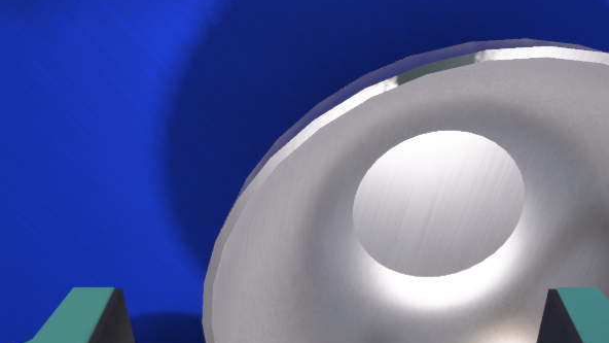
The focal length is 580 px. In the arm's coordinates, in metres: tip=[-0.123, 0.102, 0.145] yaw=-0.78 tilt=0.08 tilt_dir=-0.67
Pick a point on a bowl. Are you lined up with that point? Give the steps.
Bowl: at (438, 230)
Spot straight below the gripper: (314, 127)
Offset right in the picture ~ 0.058 m
Offset up in the picture ~ -0.069 m
Picture right, in the arm's axes = (cos(yaw), sin(yaw)) = (cos(-0.78), sin(-0.78)) = (0.711, -0.703)
Picture up, in the arm's axes = (-sin(yaw), cos(yaw)) = (0.703, 0.711)
Move = offset right * picture right + offset up * picture up = 0.058 * (0.711, -0.703) + (-0.069) * (0.703, 0.711) = (-0.007, -0.090) m
Target = tip + move = (-0.123, 0.102) + (-0.007, -0.090) = (-0.130, 0.012) m
Length of the move = sqrt((-0.007)**2 + (-0.090)**2) = 0.090 m
Lined up (within 0.02 m)? 0.090 >= 0.02, so no
